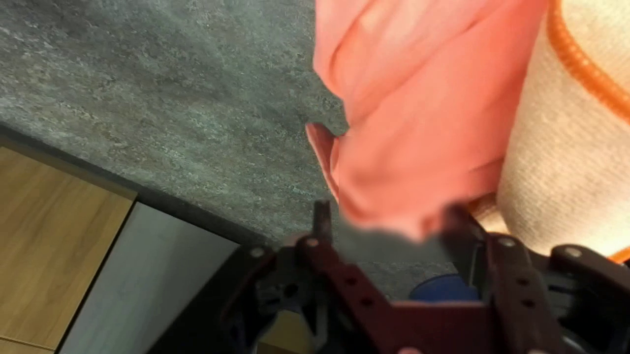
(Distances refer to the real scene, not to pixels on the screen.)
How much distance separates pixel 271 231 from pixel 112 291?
797 mm

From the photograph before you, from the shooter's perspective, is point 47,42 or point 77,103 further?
point 77,103

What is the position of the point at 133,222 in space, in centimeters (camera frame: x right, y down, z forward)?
(-72.8, 18.2, 143.7)

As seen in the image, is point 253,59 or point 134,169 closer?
point 253,59

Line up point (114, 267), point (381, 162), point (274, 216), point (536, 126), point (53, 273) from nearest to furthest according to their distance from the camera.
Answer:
point (536, 126), point (381, 162), point (53, 273), point (114, 267), point (274, 216)

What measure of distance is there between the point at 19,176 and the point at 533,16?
162.1cm

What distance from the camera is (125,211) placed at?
1452mm

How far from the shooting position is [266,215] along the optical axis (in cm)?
177.9

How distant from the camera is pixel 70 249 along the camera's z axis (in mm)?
1238

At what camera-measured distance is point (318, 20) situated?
167 millimetres

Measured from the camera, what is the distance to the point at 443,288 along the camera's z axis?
2057mm

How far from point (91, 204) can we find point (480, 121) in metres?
1.56

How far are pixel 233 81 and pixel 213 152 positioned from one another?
346 millimetres

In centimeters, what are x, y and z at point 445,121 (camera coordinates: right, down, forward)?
(5.0, -2.2, 13.9)

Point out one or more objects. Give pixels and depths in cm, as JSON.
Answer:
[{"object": "shirt", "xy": [423, 118], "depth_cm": 14.3}]

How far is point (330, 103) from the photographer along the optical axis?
4.425ft

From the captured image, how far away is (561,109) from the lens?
4.16 inches

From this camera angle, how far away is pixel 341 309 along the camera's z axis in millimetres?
87
